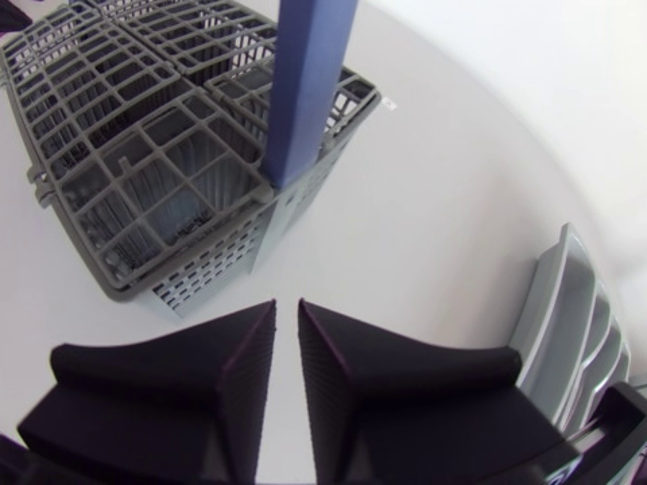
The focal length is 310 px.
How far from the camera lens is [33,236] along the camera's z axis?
15.8 cm

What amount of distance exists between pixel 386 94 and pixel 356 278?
23.5 cm

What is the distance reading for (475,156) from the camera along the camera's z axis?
13.66 inches

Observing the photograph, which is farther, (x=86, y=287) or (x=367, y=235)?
(x=367, y=235)

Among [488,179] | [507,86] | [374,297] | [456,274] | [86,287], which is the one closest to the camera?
[86,287]

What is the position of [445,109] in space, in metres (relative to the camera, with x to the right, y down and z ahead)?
(0.171, -0.177, 0.367)

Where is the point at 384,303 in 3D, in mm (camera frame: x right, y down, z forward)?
(48, 47, 231)

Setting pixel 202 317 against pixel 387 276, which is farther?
pixel 387 276

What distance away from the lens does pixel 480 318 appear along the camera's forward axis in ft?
0.842

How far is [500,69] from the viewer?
42.2cm

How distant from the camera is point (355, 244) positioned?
0.796 ft

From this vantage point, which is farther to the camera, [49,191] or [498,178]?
[498,178]

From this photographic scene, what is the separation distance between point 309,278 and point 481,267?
0.589 ft

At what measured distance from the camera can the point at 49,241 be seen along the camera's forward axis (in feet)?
0.535

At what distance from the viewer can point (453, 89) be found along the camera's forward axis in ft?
1.325

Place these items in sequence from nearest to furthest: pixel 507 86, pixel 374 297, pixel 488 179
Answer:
pixel 374 297
pixel 488 179
pixel 507 86

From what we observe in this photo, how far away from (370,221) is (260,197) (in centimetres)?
15.9

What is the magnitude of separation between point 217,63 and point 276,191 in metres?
0.070

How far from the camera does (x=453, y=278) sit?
0.862ft

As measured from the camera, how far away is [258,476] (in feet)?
0.515

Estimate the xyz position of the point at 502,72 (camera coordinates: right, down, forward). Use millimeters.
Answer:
(335, -299, 424)

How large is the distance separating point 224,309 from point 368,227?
0.132 m

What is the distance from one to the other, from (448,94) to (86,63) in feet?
1.443
